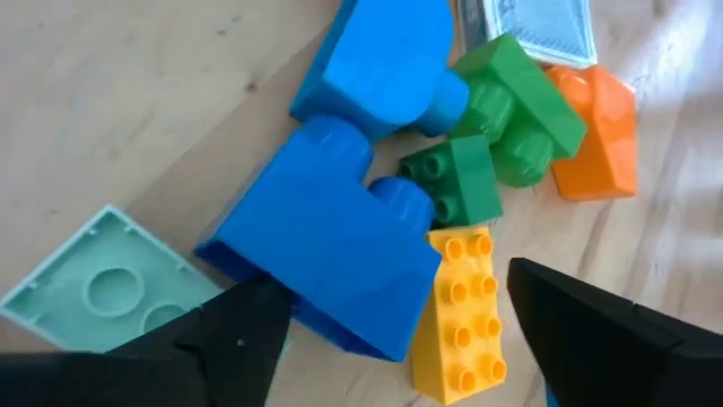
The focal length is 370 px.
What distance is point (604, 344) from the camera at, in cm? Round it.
7
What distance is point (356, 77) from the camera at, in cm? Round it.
11
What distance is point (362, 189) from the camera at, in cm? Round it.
11
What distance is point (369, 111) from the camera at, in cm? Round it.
11
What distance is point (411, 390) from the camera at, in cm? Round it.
14
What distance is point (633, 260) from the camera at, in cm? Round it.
24
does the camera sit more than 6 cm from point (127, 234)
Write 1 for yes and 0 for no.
1
